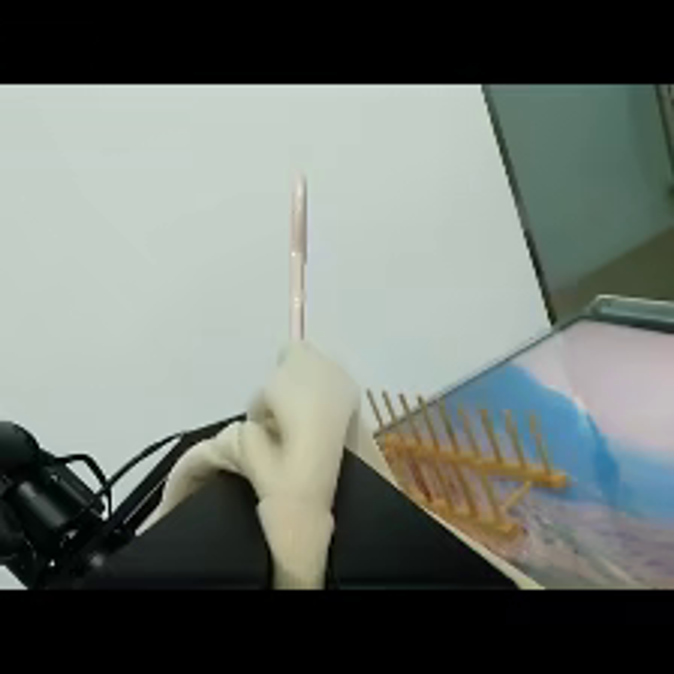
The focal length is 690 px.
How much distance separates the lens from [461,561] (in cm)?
14.7

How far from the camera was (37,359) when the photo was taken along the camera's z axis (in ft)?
3.45

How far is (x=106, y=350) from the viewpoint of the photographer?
42.62 inches

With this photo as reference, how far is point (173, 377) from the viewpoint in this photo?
1126 millimetres

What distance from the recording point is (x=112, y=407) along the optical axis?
1.10 metres

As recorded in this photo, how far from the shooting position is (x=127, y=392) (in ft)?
3.62

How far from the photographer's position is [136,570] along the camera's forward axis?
0.468 ft

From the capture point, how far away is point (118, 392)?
43.31 inches

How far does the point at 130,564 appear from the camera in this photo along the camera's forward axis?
14.5cm
